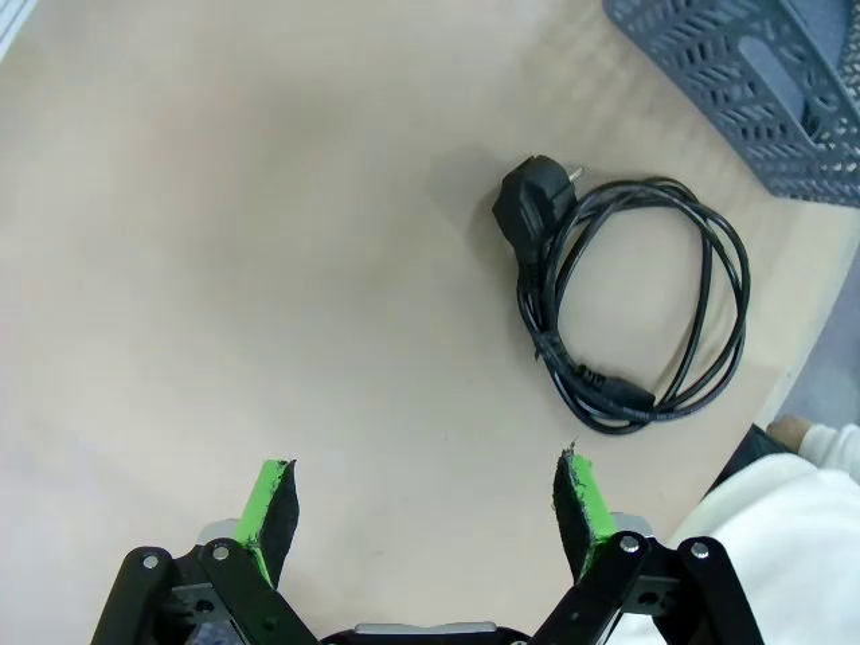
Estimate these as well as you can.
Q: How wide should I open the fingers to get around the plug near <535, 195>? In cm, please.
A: 3.4
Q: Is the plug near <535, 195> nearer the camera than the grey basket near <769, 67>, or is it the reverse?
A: plug
